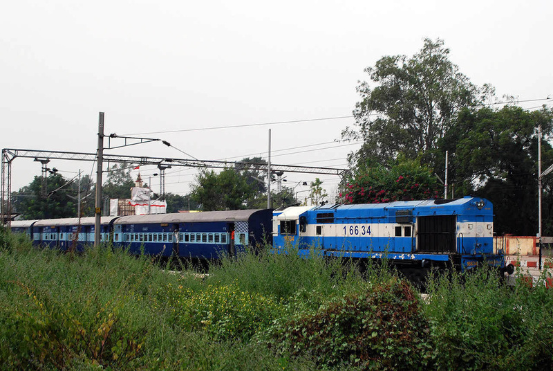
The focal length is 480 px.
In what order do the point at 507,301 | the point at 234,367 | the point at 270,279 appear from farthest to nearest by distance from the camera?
the point at 270,279 → the point at 507,301 → the point at 234,367

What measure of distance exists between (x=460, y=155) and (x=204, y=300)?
123ft

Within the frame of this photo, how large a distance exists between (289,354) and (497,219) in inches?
1626

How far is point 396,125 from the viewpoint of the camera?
149 feet

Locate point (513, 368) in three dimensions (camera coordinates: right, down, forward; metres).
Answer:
(2.72, 2.09, 5.46)

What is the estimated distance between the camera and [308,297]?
8797 mm

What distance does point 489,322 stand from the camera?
594cm

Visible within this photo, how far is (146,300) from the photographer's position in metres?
8.91

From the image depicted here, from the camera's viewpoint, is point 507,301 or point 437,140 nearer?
point 507,301

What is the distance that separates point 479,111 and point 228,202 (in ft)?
80.1

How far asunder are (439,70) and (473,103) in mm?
4386

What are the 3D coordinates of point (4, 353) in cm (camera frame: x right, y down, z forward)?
(-333, 205, 585)

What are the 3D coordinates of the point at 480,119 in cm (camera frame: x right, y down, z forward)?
(1823, -591, 4278)

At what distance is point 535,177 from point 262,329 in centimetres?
4020

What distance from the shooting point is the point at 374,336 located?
21.0 ft

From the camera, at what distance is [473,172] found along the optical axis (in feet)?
139

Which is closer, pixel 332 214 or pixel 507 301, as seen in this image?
pixel 507 301

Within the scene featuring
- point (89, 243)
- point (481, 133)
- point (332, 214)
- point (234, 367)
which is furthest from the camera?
point (481, 133)

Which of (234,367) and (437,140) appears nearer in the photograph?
(234,367)

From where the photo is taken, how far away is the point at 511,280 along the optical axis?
480 inches

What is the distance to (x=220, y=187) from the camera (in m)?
45.3

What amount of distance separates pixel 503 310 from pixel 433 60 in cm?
4340

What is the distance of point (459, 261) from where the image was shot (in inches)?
577
